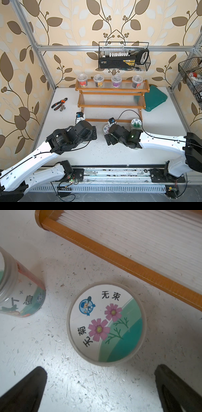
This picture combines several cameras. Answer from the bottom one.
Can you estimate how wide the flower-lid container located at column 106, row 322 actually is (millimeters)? 82 millimeters or so.
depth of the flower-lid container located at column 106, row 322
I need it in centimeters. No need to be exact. Around 12 centimeters.
